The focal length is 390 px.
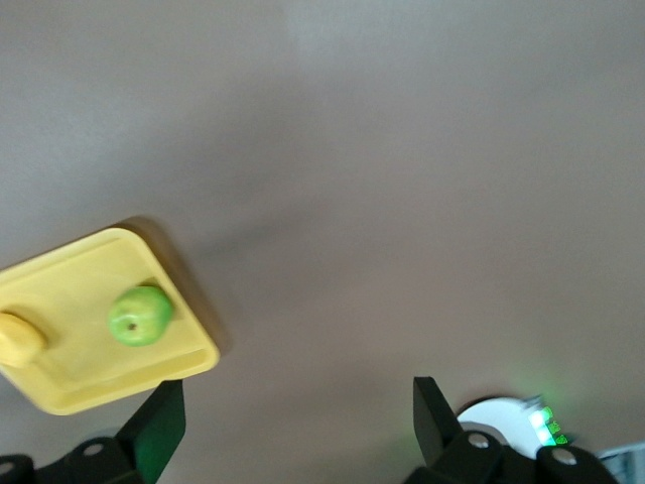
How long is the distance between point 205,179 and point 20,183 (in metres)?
0.24

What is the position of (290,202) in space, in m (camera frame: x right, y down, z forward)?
(-0.045, -0.055, 0.518)

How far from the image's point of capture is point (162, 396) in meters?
0.13

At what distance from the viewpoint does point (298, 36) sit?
0.43 m

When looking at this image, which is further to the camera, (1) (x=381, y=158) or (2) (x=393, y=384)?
(2) (x=393, y=384)

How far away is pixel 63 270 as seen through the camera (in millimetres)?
555

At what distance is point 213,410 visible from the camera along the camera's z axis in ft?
2.28

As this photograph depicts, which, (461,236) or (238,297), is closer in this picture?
(461,236)

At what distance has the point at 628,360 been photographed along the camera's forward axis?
65.1cm

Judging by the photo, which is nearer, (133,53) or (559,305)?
(133,53)

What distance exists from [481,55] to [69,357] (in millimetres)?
744

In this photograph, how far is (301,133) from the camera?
0.48m

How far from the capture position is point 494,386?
67.6cm

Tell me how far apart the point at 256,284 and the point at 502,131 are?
389 mm

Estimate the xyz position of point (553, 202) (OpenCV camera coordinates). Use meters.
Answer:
(0.309, -0.056, 0.523)

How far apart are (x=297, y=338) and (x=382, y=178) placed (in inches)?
11.28

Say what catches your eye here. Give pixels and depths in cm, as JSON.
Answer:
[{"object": "tray", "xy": [97, 252], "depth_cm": 54.2}]

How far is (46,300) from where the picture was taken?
0.58 metres
